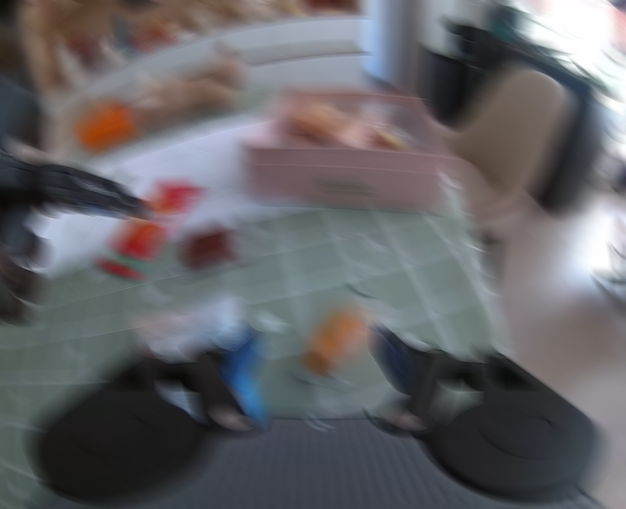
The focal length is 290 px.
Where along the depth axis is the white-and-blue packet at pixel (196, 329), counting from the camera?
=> 7.5 inches.
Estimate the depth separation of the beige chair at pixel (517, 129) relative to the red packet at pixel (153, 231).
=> 15.8 inches.
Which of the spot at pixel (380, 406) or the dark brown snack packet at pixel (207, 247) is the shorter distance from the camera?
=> The spot at pixel (380, 406).
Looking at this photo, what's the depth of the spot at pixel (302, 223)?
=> 11.0 inches.
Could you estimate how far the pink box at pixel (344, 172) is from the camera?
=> 10.3 inches.
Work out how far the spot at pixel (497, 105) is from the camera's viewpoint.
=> 29.5 inches.
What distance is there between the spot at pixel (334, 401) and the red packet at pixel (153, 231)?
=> 9.6 inches.
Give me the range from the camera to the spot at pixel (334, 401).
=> 6.7 inches.
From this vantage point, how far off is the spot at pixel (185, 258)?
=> 10.0 inches.
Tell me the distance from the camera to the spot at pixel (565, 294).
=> 41.7 inches.
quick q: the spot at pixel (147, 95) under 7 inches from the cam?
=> Nope.
